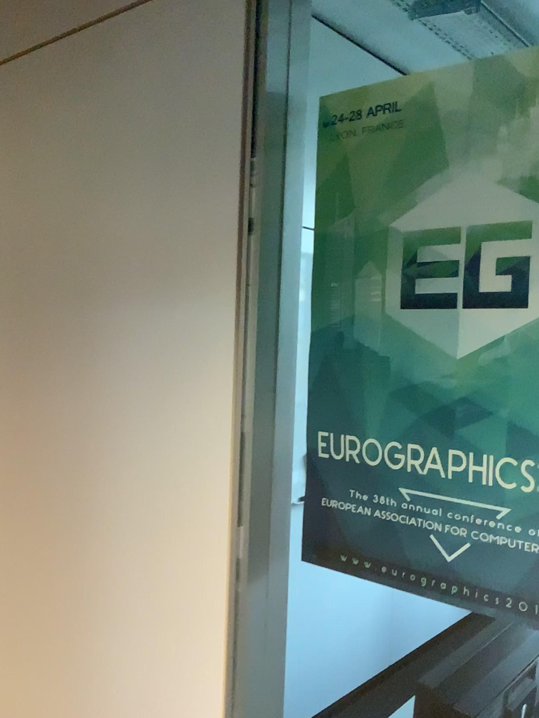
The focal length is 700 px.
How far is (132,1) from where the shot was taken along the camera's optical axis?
100cm

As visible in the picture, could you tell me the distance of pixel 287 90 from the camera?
0.88 metres

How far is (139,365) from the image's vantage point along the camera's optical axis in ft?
3.21

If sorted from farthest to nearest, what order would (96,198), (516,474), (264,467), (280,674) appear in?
(96,198)
(280,674)
(264,467)
(516,474)

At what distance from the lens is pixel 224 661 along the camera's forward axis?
2.83ft

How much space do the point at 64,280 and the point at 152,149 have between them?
27 cm

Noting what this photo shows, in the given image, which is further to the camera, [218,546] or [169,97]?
[169,97]

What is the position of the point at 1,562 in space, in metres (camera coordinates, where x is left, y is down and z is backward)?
(0.47, 0.36, -1.21)

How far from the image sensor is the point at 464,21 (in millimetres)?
2702

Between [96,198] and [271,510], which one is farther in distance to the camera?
[96,198]

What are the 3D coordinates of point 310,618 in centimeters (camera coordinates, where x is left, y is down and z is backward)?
(-16, 106, -284)

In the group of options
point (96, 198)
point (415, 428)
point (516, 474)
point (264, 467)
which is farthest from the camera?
point (96, 198)

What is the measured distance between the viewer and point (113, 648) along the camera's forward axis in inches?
40.0

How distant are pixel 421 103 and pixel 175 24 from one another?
0.36m

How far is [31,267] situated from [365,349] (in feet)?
1.98

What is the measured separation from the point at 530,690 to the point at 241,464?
0.72 metres

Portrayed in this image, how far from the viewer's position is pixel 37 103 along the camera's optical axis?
114cm

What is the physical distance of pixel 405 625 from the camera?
7.86 ft

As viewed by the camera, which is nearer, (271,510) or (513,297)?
(513,297)

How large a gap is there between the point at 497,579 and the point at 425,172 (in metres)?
0.46

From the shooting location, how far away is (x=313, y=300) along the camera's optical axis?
93cm

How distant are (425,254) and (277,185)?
0.68 ft

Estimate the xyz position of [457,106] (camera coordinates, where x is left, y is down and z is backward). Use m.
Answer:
(-0.21, -0.28, -0.79)
